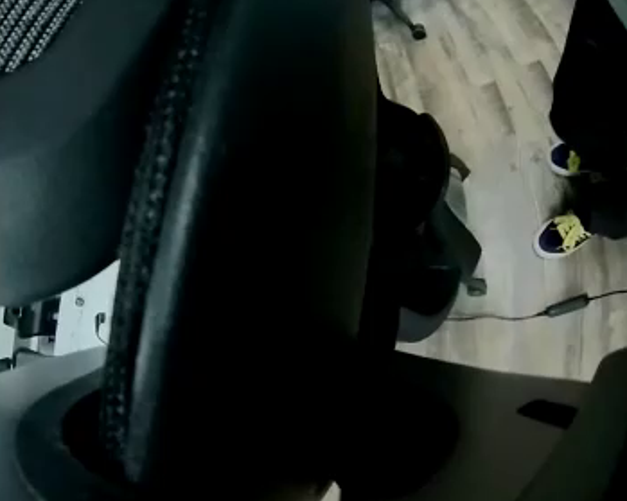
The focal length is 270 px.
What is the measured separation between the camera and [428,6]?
3.332ft

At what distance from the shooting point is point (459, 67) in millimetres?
959

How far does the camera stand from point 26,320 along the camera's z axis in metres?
1.62

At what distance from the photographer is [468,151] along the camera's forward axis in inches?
37.11

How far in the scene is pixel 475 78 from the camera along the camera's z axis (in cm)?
92.9

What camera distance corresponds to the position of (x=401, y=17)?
98.5 centimetres

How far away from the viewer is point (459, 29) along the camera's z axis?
0.95 metres

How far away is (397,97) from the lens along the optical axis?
1.09 m
